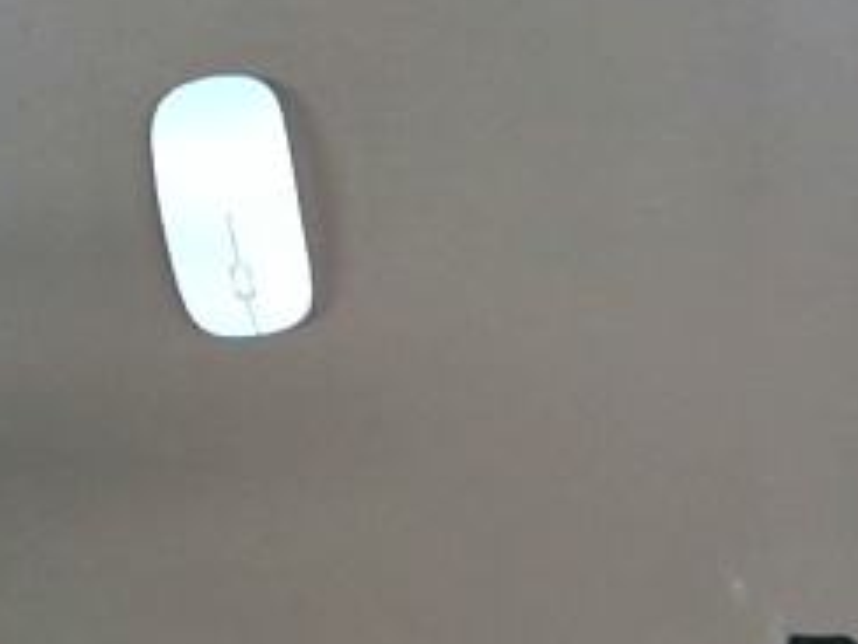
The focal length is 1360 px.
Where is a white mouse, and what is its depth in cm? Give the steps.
Position in the image: (229, 194)
Opposite edges: (208, 79), (251, 335)
Apparent size = √((251 - 208)² + (335 - 79)²) = 260 px
Physical size ≈ 11.2 cm
Depth = focal length × physical size / apparent size = 1360 × 11.2 / 260 = 58.6 cm
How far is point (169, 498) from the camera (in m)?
0.60
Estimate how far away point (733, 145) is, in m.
0.58
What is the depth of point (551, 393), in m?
0.59
